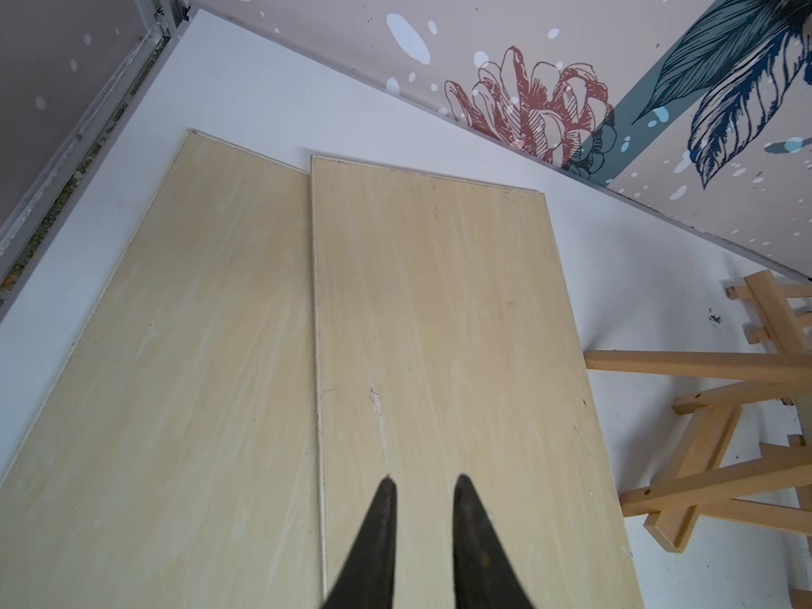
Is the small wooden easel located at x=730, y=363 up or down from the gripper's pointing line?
Down

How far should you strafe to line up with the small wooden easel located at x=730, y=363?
Right by 25.5 cm

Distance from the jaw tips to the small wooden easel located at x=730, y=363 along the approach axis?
Approximately 16.8 cm

